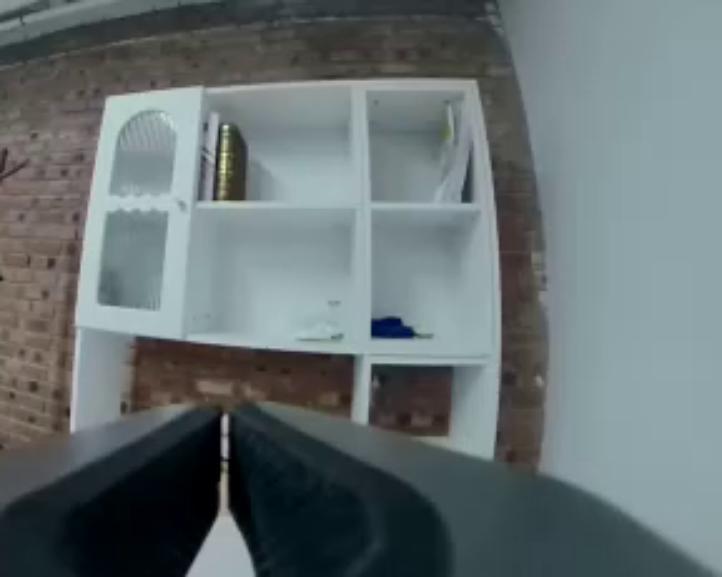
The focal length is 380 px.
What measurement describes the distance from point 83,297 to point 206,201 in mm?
402

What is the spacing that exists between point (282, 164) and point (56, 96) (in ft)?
3.551

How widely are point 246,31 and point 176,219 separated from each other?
90.5 centimetres

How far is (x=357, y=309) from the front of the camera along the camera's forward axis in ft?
2.836

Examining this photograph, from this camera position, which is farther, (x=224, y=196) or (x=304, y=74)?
(x=304, y=74)

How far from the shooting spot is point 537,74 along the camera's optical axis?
3.806 ft

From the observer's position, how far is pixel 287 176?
108.6 cm

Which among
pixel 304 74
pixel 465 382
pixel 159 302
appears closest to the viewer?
pixel 159 302

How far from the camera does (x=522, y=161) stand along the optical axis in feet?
4.127

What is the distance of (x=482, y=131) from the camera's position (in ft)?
2.979

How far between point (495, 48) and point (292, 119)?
0.851 meters

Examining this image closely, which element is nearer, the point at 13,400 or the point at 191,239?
the point at 191,239

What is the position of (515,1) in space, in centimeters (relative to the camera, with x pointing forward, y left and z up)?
(118.6, -63.6, 97.4)

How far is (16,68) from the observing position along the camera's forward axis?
106.5 centimetres

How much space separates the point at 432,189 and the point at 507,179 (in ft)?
0.973

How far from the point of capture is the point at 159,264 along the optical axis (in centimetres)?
80.0

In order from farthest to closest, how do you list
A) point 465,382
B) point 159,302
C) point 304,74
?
point 304,74, point 465,382, point 159,302

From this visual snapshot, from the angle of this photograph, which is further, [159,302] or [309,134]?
[309,134]

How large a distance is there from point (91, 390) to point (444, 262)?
1035 millimetres

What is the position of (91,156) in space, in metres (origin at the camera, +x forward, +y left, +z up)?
(1.096, 0.975, 0.476)

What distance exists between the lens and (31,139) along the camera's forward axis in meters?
1.065

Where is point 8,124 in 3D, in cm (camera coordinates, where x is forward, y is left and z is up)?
(105.2, 148.5, 68.7)

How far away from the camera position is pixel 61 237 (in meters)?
1.069
